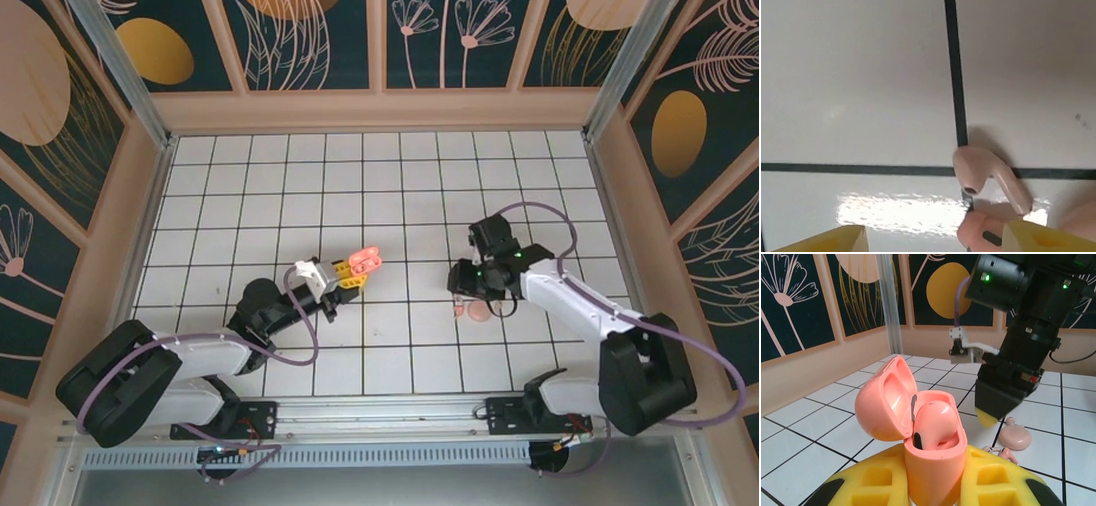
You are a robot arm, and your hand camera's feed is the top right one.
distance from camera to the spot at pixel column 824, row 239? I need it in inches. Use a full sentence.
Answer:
From where the picture was taken, the spot at pixel column 824, row 239 is about 3.3 in away.
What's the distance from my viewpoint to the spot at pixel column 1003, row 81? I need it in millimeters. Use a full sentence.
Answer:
Seen from the camera, the spot at pixel column 1003, row 81 lies at a depth of 139 mm.
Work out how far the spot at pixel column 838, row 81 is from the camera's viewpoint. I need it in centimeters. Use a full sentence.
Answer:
From the lens, the spot at pixel column 838, row 81 is about 15.9 cm away.
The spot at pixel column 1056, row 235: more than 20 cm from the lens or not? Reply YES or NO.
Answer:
NO.
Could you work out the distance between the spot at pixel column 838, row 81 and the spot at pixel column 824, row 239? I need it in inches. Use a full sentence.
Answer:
In the real scene, the spot at pixel column 838, row 81 and the spot at pixel column 824, row 239 are separated by 3.4 in, point to point.
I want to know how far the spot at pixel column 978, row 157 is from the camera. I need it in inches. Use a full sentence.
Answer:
From the lens, the spot at pixel column 978, row 157 is about 5.6 in away.
